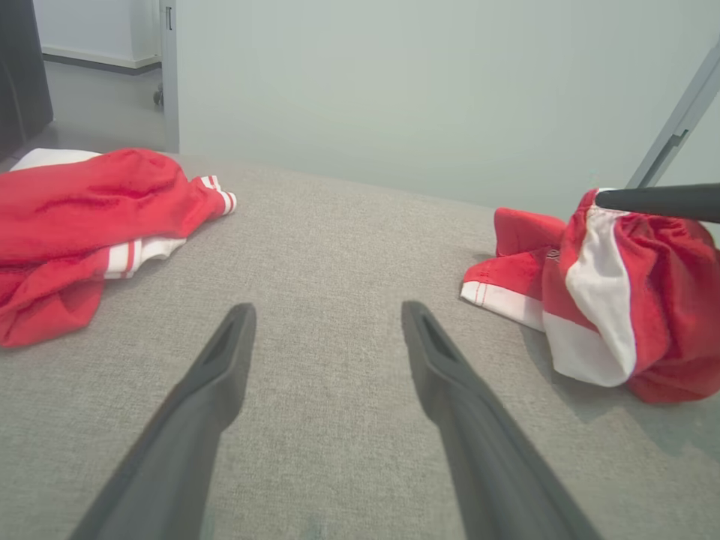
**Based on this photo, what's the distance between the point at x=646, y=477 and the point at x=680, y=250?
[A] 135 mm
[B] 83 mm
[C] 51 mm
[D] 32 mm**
A

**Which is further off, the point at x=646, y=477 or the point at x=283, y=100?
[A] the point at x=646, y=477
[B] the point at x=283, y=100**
B

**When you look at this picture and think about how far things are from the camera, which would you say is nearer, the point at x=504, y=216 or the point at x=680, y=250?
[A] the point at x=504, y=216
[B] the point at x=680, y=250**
B

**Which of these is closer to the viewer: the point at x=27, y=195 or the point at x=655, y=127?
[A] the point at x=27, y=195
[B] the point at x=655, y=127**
A

